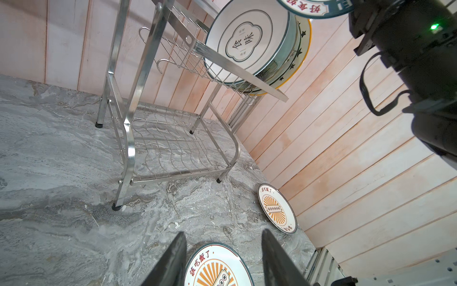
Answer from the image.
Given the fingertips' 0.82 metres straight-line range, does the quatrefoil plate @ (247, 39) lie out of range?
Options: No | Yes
No
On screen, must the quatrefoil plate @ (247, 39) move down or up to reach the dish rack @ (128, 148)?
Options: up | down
down
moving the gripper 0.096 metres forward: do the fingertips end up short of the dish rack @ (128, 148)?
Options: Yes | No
Yes
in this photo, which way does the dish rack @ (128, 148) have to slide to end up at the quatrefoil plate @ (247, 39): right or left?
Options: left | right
right
